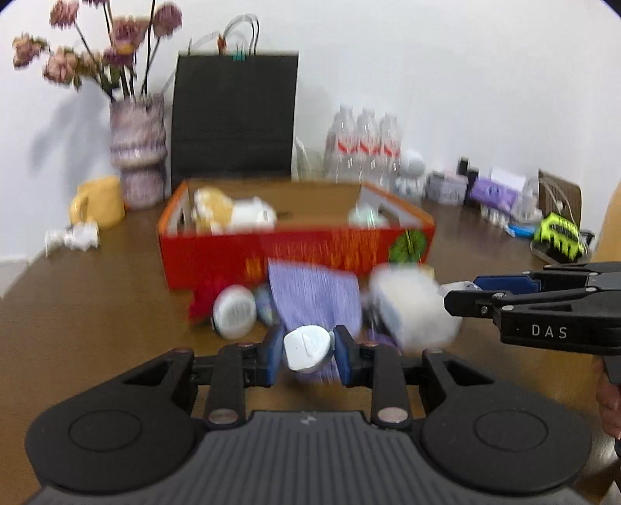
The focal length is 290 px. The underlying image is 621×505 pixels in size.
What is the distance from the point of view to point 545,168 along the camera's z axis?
92.6cm

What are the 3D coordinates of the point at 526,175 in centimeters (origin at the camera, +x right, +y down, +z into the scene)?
(89.9, -35.2, 91.4)

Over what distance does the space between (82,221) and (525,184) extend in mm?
1035

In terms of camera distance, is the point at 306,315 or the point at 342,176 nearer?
the point at 306,315

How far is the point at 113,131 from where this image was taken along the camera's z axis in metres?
0.452

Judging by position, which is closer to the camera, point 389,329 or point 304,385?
point 304,385

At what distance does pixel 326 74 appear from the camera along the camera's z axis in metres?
0.614

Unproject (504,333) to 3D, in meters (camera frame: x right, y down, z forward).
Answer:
(0.104, 0.039, 0.125)

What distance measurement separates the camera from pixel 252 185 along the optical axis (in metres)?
0.482

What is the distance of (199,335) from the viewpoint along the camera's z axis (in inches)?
9.57

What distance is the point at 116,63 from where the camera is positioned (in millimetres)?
335

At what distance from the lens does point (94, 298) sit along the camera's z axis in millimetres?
266

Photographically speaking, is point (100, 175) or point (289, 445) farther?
point (100, 175)

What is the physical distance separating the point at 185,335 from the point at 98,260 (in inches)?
8.92

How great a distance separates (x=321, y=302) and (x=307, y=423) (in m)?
0.201

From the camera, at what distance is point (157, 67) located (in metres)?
0.500

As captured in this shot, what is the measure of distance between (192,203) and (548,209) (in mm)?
1129
